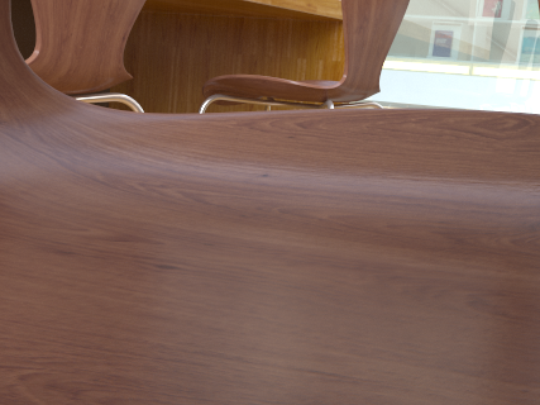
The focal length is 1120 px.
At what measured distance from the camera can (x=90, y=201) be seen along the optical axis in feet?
1.04

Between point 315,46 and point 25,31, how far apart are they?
2.45 feet

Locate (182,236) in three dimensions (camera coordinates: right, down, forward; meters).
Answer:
(-0.02, 0.01, 0.29)

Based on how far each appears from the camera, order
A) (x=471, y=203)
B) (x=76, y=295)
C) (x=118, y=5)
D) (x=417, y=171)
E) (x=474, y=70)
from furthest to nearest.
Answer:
(x=474, y=70), (x=118, y=5), (x=417, y=171), (x=471, y=203), (x=76, y=295)

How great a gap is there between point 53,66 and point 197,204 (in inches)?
44.0

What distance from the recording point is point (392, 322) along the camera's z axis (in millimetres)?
207

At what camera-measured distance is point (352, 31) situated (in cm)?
221

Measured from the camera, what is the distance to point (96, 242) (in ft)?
0.88

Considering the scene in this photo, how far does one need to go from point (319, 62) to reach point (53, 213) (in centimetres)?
267

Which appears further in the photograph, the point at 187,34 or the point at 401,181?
the point at 187,34

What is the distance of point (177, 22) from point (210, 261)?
291cm

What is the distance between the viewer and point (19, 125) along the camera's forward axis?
345mm

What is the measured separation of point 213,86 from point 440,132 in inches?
76.7

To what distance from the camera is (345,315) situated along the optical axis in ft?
0.69

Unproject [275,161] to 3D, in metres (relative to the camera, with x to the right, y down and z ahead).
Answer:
(0.00, -0.01, 0.38)

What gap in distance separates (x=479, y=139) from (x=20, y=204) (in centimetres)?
16

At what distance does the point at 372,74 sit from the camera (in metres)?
2.36

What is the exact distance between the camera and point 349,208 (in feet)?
1.12

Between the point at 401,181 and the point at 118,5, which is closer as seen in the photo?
the point at 401,181

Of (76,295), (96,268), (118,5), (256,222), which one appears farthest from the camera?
(118,5)

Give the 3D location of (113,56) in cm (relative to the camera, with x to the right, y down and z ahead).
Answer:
(-21, -20, 152)

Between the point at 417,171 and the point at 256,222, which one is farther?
the point at 417,171

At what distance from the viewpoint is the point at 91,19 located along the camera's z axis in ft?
4.75
